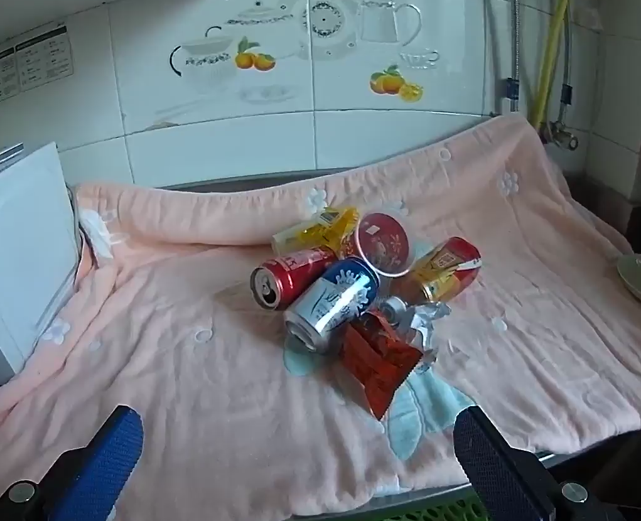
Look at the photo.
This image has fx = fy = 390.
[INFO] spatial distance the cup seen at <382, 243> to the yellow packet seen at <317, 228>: 3.5 inches
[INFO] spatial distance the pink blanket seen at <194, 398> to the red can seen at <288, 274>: 6.9 inches
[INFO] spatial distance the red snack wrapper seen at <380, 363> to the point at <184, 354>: 9.2 inches
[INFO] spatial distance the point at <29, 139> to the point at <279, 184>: 18.9 inches
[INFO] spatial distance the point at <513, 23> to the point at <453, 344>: 24.5 inches
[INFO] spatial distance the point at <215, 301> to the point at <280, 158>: 11.1 inches
